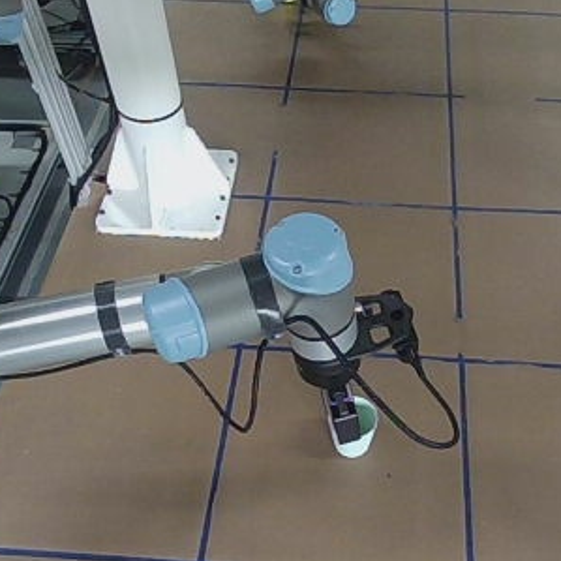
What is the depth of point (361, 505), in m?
1.08
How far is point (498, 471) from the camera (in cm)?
111.5
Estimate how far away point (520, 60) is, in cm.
179.1
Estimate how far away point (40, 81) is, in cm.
125.3
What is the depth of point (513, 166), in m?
1.55
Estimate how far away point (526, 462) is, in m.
1.12
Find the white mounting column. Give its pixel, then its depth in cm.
(158, 177), 136.0 cm
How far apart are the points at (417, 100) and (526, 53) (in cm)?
36.1
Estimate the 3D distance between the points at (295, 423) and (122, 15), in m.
0.71
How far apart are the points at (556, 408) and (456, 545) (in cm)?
31.2
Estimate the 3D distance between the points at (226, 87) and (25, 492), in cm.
111.4
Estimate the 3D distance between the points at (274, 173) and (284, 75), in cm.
37.5
